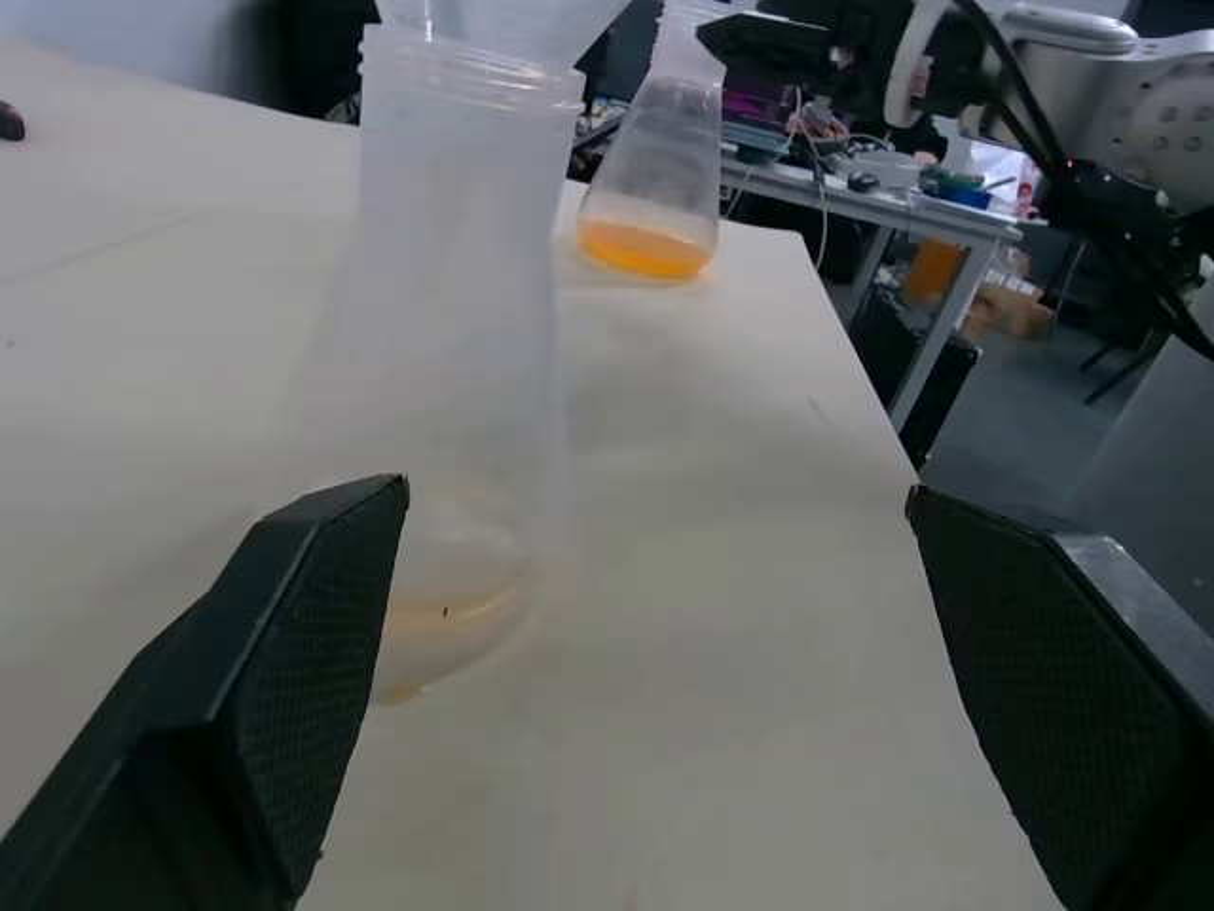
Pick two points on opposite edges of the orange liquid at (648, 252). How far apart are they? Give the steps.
True size ≈ 9.4 cm
Edge pixels: (578, 237), (704, 265)
Size in pixels = √((704 − 578)² + (265 − 237)²) = 129 px
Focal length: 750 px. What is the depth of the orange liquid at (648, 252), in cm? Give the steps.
Depth = focal length × true size / size in pixels = 750 × 9.4 / 129 = 54.7 cm
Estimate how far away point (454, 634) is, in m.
0.217
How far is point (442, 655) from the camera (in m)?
0.210
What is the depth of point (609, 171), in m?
0.500
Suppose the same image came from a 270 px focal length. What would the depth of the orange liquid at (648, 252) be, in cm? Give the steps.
Depth = focal length × true size / size in pixels = 270 × 9.4 / 129 = 19.7 cm
